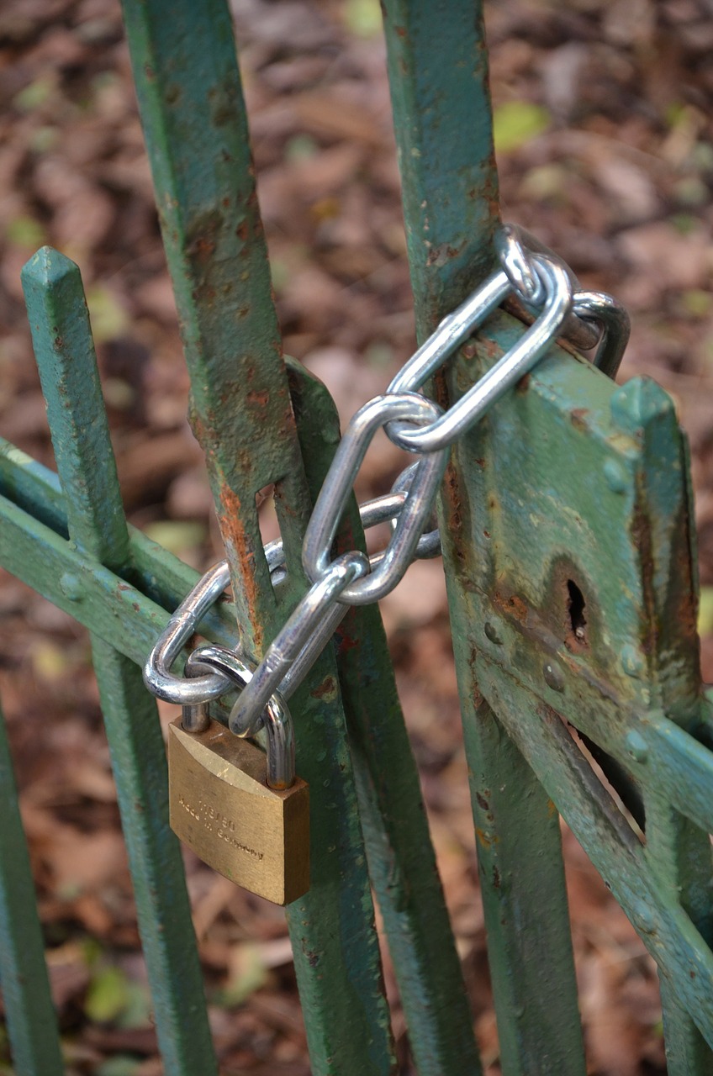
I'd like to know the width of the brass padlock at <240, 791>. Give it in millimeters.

36 mm

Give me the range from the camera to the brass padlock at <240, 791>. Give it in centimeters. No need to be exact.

55 cm

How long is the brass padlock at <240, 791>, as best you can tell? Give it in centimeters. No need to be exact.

7 cm

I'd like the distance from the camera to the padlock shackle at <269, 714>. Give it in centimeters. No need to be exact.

53 cm

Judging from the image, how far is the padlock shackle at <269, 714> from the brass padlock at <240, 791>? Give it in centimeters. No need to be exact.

3 cm

